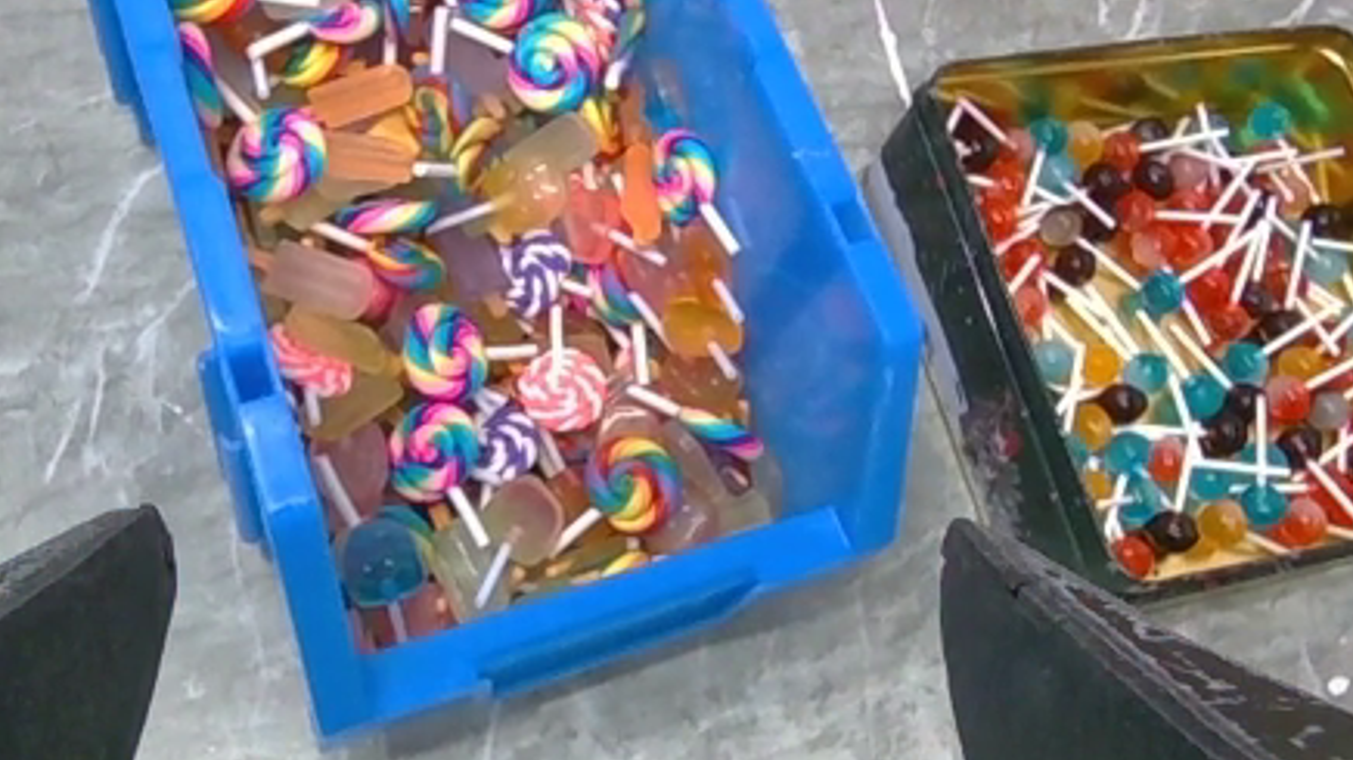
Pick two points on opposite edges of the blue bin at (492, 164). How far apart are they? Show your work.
Real size ≈ 15.0 cm
Opposite edges: (191, 251), (799, 77)
Size in pixels = √((799 − 191)² + (251 − 77)²) = 632 px
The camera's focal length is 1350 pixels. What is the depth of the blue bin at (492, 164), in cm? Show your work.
Depth = focal length × real size / size in pixels = 1350 × 15.0 / 632 = 32.0 cm
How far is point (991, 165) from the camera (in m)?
0.455
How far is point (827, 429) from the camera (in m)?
0.343
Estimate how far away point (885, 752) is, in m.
0.383
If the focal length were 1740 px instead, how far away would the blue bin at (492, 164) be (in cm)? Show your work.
Depth = focal length × real size / size in pixels = 1740 × 15.0 / 632 = 41.3 cm
